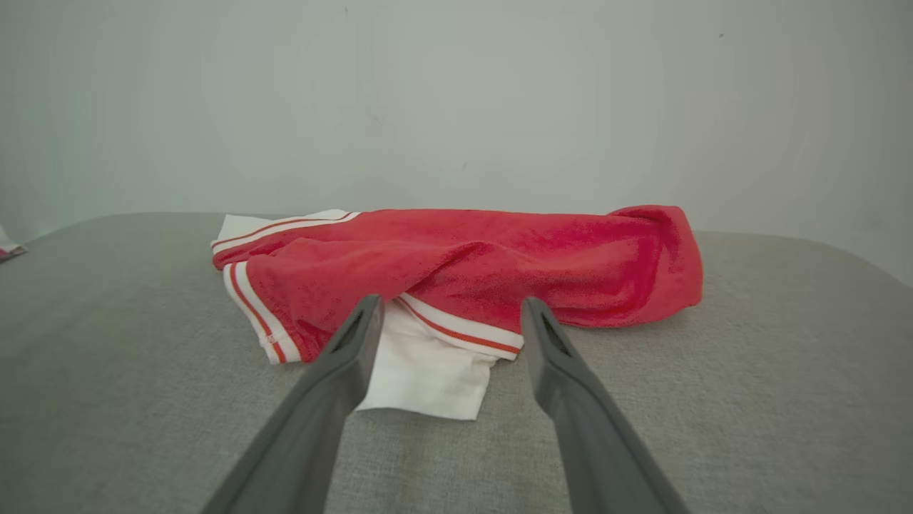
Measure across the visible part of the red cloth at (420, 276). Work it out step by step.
Physical span ~ 27.3 cm
Opposite edges: (257, 295), (696, 246)
Apparent span = sqrt((696 - 257)**2 + (295 - 246)**2) = 442 px
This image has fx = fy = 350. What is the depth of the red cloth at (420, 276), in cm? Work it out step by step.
Distance = focal length * physical span / apparent span = 350 * 27.3 / 442 = 21.6 cm
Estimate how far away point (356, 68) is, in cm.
57.7
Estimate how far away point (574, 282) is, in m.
0.210
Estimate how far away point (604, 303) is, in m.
0.216
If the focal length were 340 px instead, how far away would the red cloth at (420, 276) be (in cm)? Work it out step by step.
Distance = focal length * physical span / apparent span = 340 * 27.3 / 442 = 21.0 cm
